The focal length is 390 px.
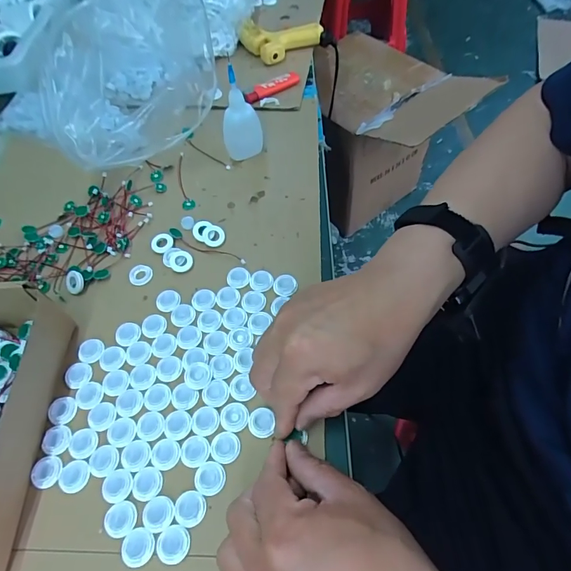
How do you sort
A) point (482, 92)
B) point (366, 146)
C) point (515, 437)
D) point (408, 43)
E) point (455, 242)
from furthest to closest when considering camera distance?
point (408, 43), point (366, 146), point (482, 92), point (515, 437), point (455, 242)

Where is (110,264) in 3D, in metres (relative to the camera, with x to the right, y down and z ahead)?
(-0.182, -0.021, 0.409)

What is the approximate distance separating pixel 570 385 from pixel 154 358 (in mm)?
338

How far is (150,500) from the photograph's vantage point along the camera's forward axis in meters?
0.29

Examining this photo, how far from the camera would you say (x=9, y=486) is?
29.5 cm

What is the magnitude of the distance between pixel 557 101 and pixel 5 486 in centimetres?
53.1

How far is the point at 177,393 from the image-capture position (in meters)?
0.33

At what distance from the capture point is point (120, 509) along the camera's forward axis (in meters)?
0.28

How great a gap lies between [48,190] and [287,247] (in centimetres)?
29.8

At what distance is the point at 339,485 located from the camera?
25.0 cm

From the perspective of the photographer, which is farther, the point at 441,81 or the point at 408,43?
the point at 408,43

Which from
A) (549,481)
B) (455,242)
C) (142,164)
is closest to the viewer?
(455,242)

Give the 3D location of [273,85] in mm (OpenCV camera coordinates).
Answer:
(-17, -268, 525)

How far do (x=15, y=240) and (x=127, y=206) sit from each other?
4.91 inches

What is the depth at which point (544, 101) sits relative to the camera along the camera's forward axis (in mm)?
333

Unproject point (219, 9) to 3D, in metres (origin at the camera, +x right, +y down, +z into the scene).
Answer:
(-0.097, -0.406, 0.577)

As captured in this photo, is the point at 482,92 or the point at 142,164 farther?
the point at 482,92

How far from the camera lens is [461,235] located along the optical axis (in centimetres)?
28.6

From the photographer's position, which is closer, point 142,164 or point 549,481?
point 549,481

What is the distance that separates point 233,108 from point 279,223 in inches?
5.21

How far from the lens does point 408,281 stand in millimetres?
269

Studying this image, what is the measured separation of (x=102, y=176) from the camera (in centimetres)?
45.4

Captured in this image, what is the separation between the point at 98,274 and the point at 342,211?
36.16 inches
